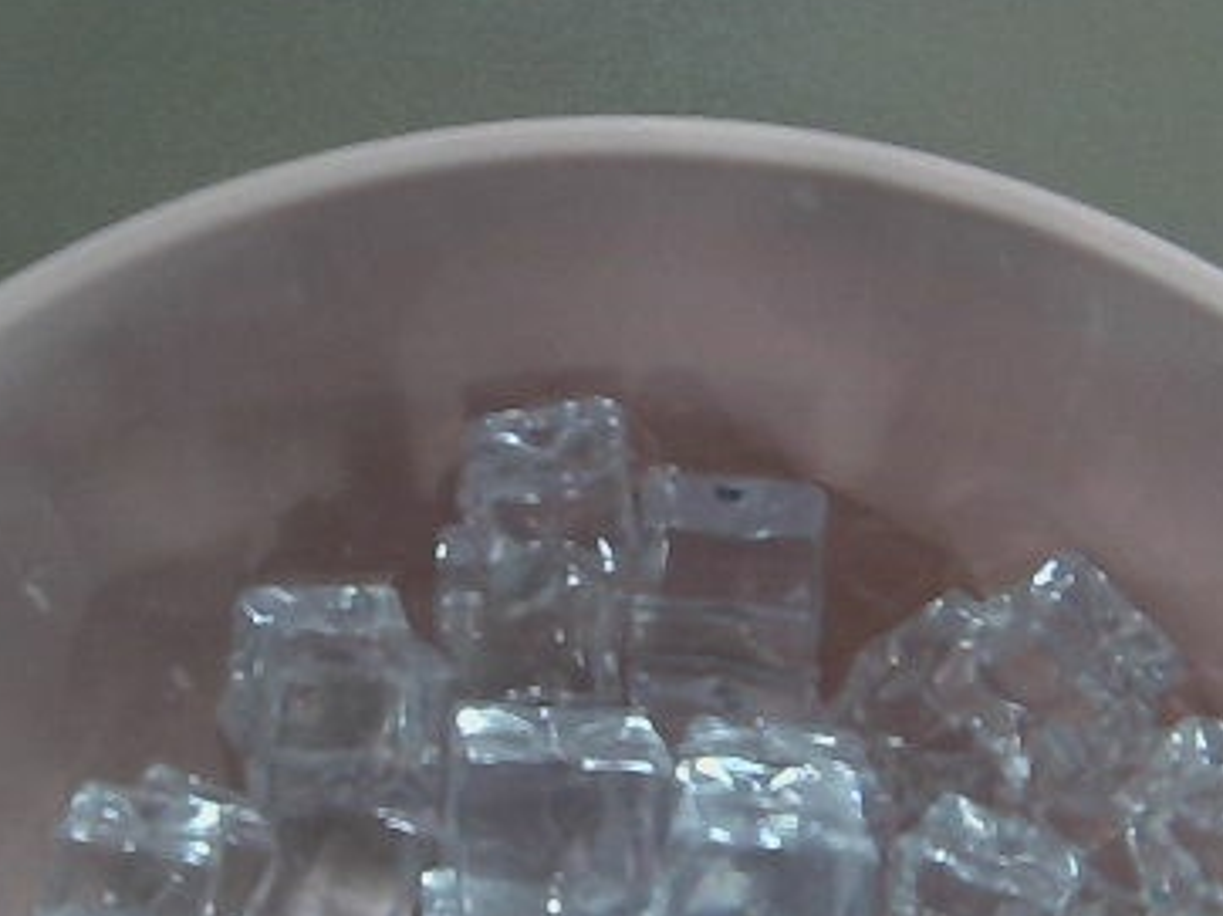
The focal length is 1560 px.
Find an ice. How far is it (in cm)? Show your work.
Location: (559, 792)
Edge pixels: (447, 802), (666, 817)
Size in the image = √((666 − 447)² + (817 − 802)²) = 220 px
Physical size ≈ 2.5 cm
Depth = focal length × physical size ÷ size in the image = 1560 × 2.5 ÷ 220 = 17.7 cm
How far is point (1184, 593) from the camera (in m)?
0.167
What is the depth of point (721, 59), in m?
0.238
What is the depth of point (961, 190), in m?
0.134
